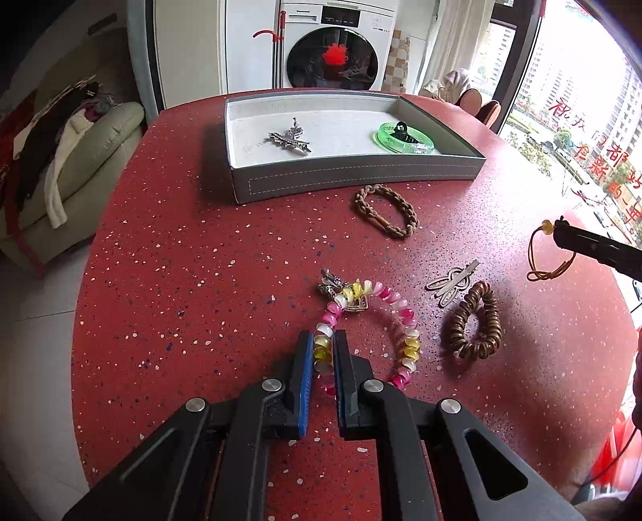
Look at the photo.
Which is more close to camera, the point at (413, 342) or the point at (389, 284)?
The point at (413, 342)
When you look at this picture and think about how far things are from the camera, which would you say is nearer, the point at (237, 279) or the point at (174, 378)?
The point at (174, 378)
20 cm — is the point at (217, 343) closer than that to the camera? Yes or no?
Yes
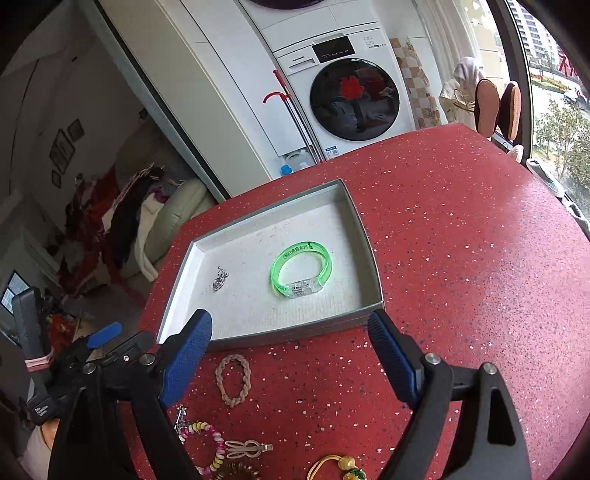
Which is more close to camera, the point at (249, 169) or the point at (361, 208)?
The point at (361, 208)
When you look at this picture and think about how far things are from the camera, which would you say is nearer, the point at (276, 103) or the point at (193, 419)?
The point at (193, 419)
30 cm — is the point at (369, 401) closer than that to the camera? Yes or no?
Yes
